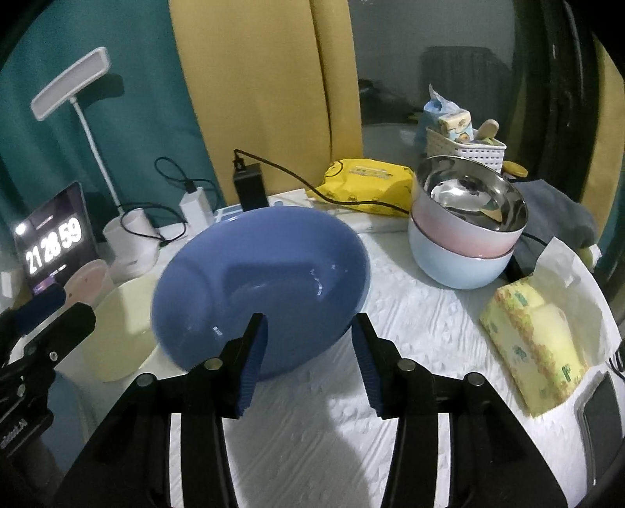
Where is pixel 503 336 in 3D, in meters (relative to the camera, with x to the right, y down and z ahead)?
(0.163, 0.069, 0.145)

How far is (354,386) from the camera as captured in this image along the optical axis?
169mm

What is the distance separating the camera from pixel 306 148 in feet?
1.057

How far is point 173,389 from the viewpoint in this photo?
2.53 inches

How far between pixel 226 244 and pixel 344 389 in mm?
166

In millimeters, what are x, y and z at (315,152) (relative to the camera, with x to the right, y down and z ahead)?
(9, -149, 330)

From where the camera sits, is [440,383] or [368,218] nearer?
[440,383]

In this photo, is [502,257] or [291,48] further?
[291,48]

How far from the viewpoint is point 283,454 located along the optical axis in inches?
5.20

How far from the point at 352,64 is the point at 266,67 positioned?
0.108 metres

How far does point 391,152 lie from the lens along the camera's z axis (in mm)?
533

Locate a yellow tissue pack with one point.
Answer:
[535,347]

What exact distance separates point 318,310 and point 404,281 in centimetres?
10.3

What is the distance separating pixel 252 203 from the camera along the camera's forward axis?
31.5 cm

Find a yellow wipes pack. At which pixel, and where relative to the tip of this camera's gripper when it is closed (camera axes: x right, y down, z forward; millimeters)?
(367, 180), offset (72, -131, 161)

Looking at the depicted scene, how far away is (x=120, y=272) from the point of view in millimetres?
307

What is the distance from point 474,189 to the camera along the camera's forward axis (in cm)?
19.5

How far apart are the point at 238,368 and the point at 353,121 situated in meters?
0.327

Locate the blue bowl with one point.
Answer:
(261, 281)

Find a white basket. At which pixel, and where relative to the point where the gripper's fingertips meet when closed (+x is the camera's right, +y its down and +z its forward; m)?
(464,148), offset (0.192, -0.169, 0.104)

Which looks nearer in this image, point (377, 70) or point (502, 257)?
point (502, 257)
